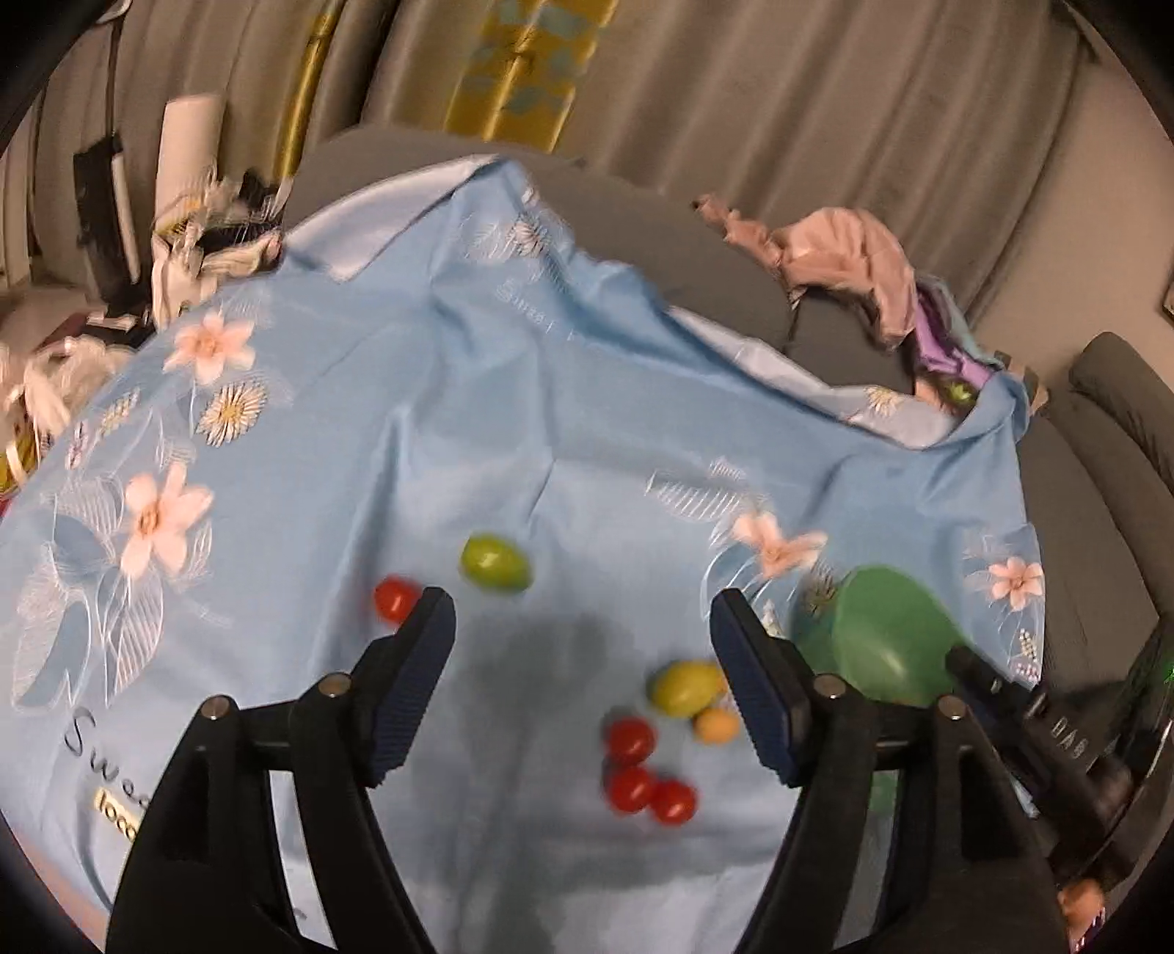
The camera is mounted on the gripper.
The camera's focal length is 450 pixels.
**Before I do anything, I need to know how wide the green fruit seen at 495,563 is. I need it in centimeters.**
Approx. 3.1 centimeters.

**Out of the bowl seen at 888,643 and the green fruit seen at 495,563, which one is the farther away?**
The bowl.

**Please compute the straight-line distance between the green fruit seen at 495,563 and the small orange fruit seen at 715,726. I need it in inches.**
Approx. 6.4 inches.

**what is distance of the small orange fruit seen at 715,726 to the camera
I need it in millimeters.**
Approx. 227 millimeters.

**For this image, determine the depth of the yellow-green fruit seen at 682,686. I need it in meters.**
Approx. 0.232 meters.

